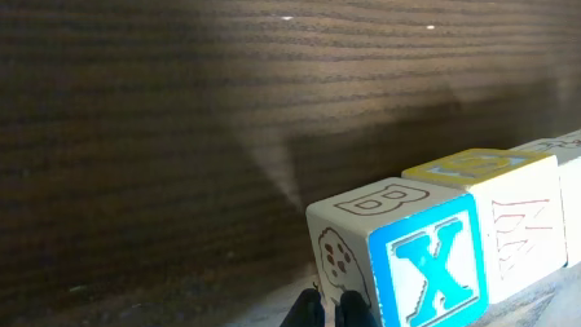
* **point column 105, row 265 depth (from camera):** 0.087 m
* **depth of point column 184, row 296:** 0.095 m
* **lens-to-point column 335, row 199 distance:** 0.104 m
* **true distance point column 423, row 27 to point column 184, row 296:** 0.101 m
